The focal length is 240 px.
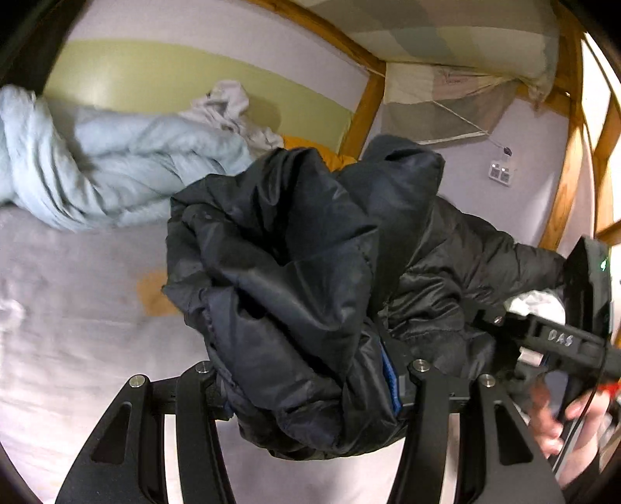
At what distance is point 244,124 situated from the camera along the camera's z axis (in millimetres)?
690

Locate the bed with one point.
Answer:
[77, 302]

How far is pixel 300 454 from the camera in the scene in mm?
83

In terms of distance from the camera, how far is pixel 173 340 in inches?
9.73

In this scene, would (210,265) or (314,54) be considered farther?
(314,54)

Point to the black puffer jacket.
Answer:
(295, 279)

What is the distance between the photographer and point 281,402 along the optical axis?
0.211 feet

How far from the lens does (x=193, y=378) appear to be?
2.70 inches

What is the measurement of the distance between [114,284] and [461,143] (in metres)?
1.177

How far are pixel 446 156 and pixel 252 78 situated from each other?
871 mm

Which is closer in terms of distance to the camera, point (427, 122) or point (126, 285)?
point (126, 285)

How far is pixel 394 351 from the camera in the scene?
0.082 meters

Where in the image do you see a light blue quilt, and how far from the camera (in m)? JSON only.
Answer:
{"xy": [116, 167], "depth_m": 0.381}

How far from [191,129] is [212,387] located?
577mm

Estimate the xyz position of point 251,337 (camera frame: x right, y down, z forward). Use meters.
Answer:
(-0.018, 0.024, 0.068)

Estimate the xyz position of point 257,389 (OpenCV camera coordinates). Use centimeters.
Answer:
(-1.6, 4.1, 6.5)

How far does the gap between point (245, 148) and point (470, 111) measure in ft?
2.764

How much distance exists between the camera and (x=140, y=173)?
42.0cm

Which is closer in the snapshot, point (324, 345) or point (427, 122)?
point (324, 345)

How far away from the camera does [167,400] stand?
2.42 inches
